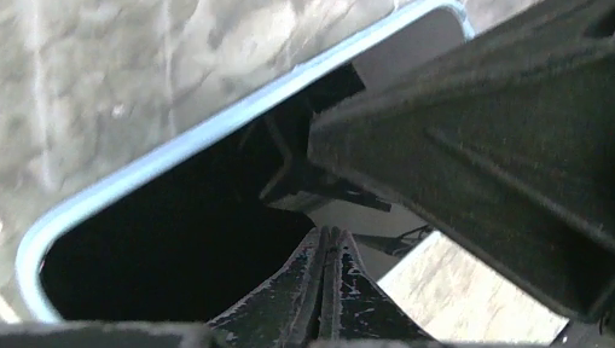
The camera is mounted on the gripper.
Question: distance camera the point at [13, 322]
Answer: 12.8 cm.

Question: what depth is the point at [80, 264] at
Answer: 12.0 cm.

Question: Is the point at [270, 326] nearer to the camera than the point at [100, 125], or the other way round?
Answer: The point at [270, 326].

